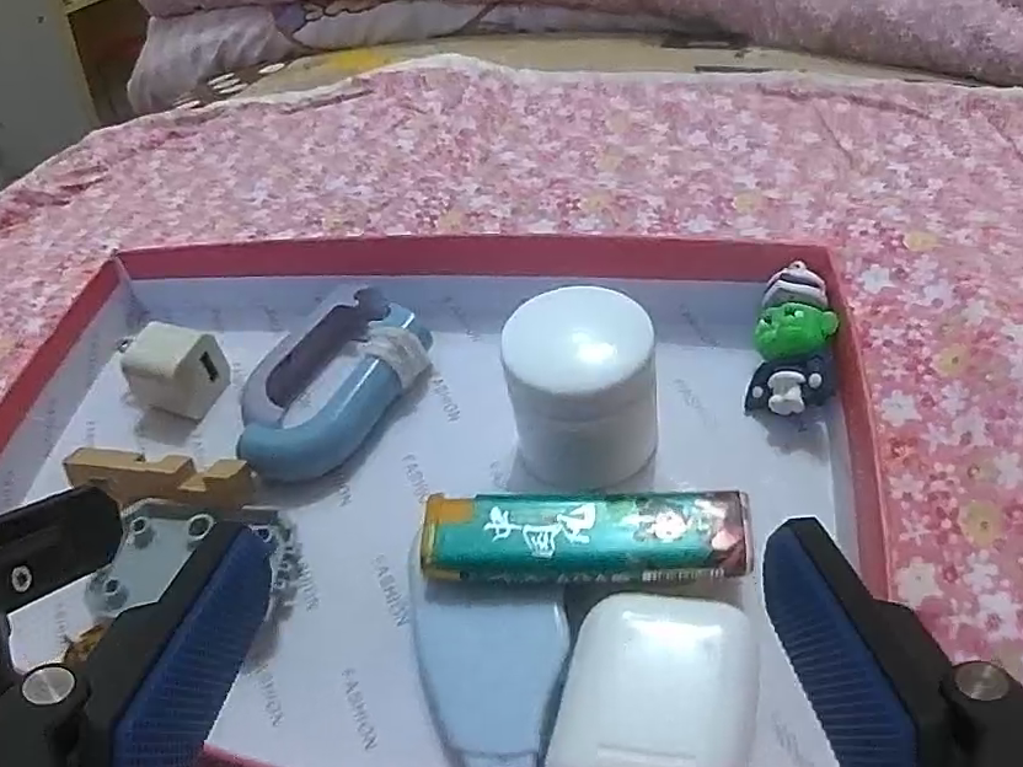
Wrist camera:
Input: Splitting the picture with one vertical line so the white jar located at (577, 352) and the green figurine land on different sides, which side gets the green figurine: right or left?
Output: right
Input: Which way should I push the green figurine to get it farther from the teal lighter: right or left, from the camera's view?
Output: right
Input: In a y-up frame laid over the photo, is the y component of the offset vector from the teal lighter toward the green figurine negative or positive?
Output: positive
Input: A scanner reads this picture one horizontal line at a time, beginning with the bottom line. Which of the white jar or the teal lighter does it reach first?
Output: the teal lighter
